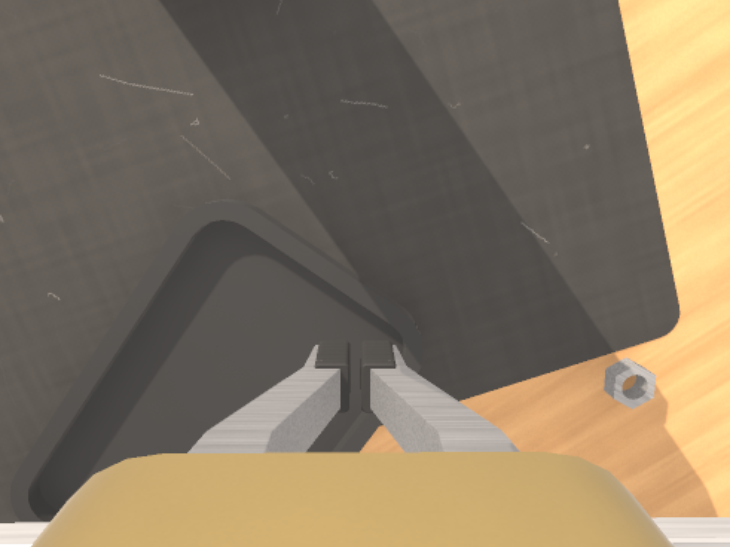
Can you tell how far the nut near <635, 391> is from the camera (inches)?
Close to 8.4 inches.
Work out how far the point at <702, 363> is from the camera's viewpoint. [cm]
21.6 centimetres from the camera.
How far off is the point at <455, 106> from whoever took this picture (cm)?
It's about 19.2 centimetres away.
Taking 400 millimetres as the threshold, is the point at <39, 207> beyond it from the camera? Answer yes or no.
No
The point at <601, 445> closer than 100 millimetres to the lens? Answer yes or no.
No
